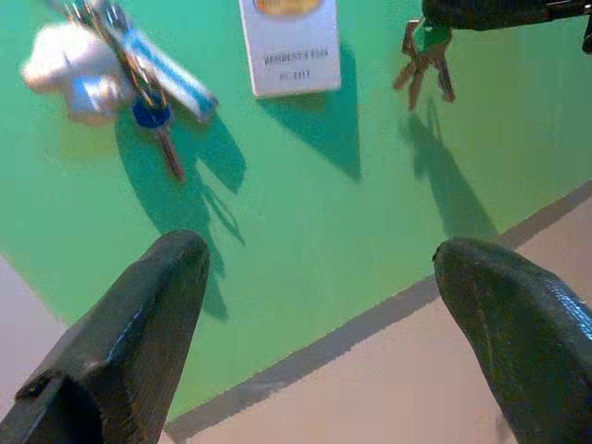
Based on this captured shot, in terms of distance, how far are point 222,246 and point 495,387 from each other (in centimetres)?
18.0

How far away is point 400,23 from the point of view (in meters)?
0.220

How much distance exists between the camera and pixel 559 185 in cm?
33.7

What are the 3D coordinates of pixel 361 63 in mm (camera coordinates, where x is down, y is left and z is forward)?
(-96, -37, 221)

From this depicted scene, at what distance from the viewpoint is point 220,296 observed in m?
0.248

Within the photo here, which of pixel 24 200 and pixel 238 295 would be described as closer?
pixel 24 200

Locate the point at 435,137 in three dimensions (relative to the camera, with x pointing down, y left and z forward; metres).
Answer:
(-0.062, -0.095, 0.261)

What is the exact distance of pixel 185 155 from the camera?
20.2cm

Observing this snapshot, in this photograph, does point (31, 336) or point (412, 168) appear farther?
point (412, 168)

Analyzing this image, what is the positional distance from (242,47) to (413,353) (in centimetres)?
32.7

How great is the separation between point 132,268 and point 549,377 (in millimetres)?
79

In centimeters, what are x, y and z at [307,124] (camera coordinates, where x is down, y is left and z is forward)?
(-6.0, -0.5, 22.3)

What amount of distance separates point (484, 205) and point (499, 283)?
25.8cm

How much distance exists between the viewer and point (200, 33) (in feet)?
0.599

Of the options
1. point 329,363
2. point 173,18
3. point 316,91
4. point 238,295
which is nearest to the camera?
point 173,18

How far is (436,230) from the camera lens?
0.977 ft

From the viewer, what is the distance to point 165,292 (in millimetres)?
70

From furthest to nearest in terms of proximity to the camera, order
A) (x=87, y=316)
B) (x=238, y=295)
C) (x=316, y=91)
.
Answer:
(x=238, y=295) > (x=316, y=91) > (x=87, y=316)

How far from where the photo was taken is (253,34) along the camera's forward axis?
0.606 feet

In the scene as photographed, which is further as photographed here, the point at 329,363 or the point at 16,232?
the point at 329,363

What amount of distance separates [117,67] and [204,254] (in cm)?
10.8

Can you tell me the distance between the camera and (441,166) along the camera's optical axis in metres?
0.274

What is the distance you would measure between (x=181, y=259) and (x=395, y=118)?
0.659 feet
